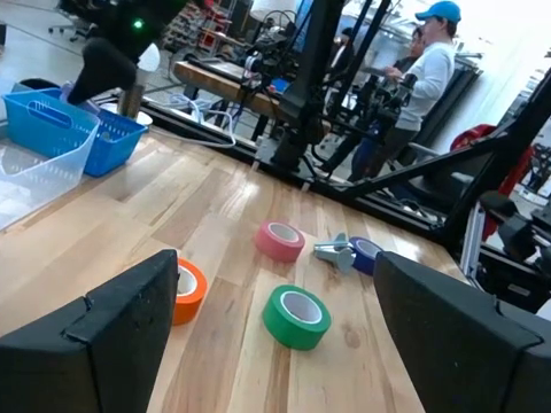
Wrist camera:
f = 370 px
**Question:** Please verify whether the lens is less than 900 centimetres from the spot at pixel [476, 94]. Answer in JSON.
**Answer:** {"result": true}

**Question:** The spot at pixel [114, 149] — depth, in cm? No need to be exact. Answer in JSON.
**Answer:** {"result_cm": 46}

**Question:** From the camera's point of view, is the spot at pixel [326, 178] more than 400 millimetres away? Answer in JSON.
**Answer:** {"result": true}

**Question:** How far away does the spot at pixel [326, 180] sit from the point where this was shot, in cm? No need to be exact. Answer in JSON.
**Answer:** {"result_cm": 80}

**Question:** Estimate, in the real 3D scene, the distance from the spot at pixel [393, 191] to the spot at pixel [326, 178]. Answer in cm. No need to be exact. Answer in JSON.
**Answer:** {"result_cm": 23}

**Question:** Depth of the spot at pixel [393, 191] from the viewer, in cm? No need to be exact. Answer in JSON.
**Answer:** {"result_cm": 94}

